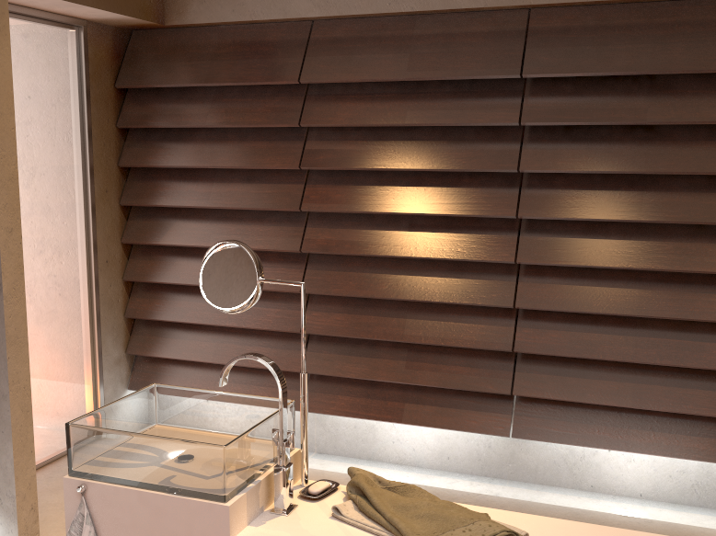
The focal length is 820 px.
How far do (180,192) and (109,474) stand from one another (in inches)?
91.2

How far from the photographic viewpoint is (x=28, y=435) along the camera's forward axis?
287cm

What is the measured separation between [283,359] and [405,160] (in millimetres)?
1109

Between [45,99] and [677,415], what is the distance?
3000mm

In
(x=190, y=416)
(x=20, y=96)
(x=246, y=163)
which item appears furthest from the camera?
(x=246, y=163)

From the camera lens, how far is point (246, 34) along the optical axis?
12.5 feet

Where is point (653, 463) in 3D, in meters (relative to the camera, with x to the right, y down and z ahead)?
(1.26, 0.84, 3.46)

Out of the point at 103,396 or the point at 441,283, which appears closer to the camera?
the point at 441,283

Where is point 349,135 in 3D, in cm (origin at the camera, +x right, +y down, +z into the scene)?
(-4, -59, 365)

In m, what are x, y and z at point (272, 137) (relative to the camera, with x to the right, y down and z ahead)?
(-0.39, -0.60, 3.78)

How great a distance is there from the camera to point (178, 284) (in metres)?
4.01

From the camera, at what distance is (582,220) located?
10.7 ft

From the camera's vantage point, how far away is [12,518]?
2843mm

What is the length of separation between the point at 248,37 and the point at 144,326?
1.54 metres

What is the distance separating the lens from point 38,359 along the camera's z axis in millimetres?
3633

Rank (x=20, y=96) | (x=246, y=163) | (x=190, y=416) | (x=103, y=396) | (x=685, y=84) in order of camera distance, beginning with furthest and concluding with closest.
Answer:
(x=103, y=396) > (x=246, y=163) > (x=20, y=96) > (x=685, y=84) > (x=190, y=416)

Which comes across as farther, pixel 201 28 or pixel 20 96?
pixel 201 28

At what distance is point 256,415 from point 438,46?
2.01 metres

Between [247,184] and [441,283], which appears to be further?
[247,184]

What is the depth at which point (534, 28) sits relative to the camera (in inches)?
131

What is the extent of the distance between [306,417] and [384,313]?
1749 mm

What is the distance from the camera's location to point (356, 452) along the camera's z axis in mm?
3961

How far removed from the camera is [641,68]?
10.2ft
